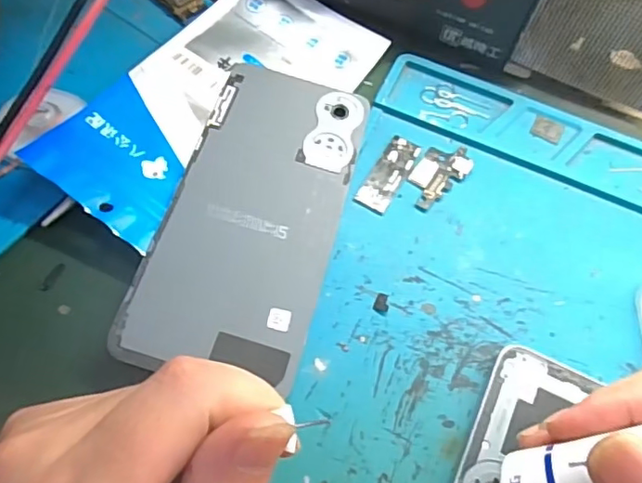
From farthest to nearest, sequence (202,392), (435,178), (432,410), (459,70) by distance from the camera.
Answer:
1. (459,70)
2. (435,178)
3. (432,410)
4. (202,392)

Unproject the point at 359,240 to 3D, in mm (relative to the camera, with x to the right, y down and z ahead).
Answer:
(17, -1, 257)

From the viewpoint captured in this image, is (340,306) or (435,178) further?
(435,178)

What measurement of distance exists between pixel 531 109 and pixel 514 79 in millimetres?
22

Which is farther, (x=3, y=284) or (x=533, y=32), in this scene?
(x=533, y=32)

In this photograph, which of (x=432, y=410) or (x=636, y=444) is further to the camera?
(x=432, y=410)

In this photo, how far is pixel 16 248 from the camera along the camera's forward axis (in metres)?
0.244

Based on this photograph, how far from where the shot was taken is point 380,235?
25.9cm

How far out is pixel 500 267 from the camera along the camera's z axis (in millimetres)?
256

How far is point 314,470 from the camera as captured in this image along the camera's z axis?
21.1 cm

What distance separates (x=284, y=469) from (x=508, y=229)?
0.145m

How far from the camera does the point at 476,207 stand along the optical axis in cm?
27.0

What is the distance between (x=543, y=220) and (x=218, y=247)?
0.492ft

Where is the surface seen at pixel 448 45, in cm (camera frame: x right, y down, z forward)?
(6.8, -10.5, 30.8)

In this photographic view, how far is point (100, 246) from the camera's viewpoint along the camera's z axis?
0.794 feet

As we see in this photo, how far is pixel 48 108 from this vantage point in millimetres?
262

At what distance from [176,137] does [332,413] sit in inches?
5.59

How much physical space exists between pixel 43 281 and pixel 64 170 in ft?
0.156

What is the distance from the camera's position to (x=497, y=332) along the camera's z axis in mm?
242

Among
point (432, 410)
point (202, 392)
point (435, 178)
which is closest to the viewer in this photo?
point (202, 392)

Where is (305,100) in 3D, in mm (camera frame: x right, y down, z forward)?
(-8, -70, 286)

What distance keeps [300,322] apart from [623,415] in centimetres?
11.9

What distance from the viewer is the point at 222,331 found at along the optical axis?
228 millimetres
